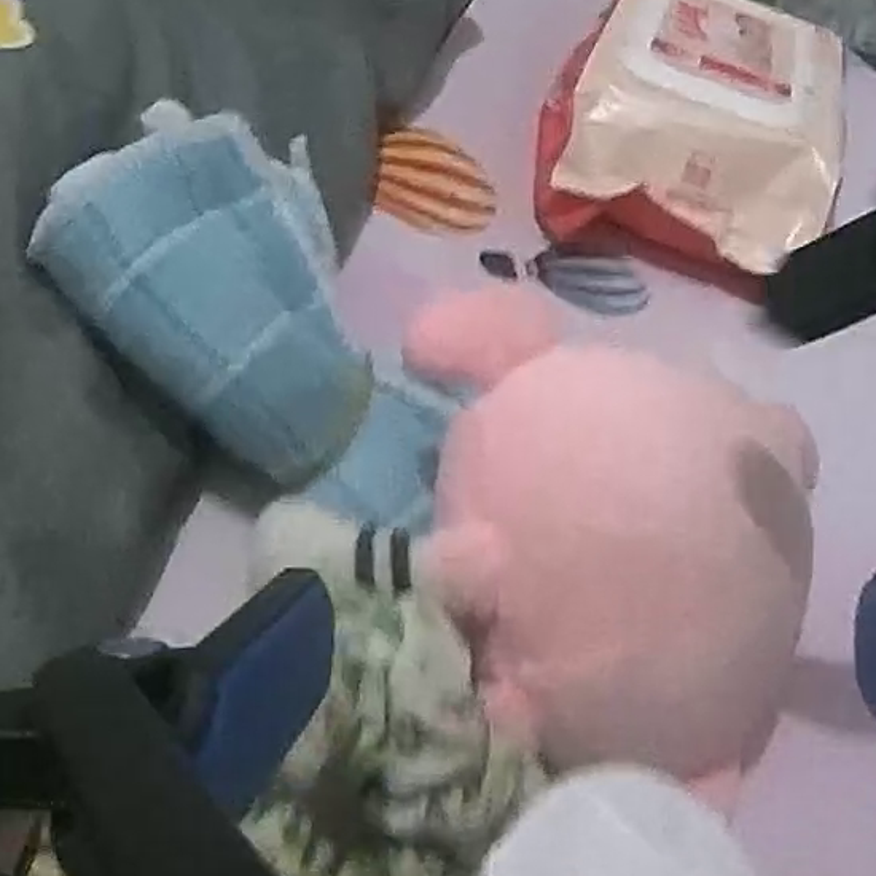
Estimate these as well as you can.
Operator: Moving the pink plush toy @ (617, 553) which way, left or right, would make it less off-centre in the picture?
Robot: left
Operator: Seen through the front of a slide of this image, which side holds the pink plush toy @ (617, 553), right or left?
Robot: right
